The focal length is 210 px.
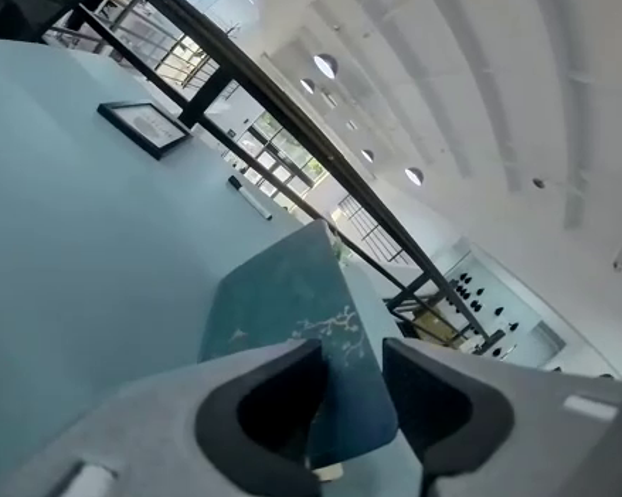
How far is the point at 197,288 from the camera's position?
235mm

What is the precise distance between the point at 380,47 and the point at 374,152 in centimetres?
352.6

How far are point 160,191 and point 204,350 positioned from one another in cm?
24.0

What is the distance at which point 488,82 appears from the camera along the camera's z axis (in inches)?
78.11

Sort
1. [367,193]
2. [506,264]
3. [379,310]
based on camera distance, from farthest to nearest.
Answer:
[506,264], [367,193], [379,310]

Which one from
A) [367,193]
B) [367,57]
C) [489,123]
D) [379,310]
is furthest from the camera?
[367,57]

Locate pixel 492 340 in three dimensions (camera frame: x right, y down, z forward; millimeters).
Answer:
(2881, 1594, 2582)

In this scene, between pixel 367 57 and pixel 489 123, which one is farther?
pixel 367 57

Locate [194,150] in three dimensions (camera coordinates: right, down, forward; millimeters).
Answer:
(-286, -227, 470)

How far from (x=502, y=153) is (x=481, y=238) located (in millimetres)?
1821

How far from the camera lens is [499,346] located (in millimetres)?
3693

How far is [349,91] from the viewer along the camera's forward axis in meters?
5.193

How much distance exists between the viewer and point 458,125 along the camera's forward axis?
3.229 m

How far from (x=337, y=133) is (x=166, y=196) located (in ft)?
22.627

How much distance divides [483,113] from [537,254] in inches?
113.25

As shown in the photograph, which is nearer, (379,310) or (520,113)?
(379,310)

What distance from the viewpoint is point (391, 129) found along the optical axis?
5.314 metres

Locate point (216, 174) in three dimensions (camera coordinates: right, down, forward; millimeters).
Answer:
(-226, -168, 479)

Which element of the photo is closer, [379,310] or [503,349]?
[379,310]

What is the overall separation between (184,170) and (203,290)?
271mm

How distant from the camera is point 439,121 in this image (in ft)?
11.706

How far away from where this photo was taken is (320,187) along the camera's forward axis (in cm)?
678.6

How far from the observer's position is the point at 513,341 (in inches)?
137.24
